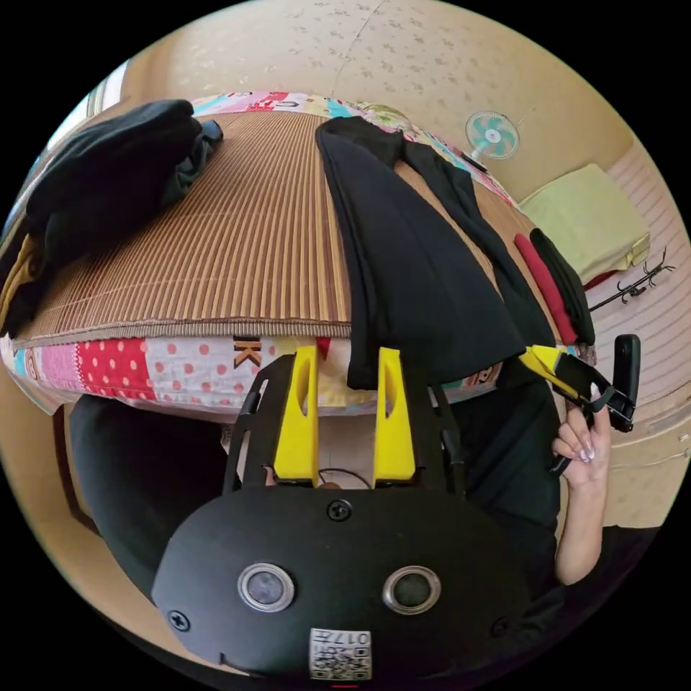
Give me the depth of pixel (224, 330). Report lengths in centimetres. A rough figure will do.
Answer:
approx. 13 centimetres
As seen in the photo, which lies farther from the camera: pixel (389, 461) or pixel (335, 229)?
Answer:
pixel (335, 229)
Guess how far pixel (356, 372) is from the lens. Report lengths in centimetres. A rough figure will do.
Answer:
approx. 16 centimetres
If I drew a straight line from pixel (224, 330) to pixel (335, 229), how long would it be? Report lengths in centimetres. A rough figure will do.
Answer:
approx. 16 centimetres
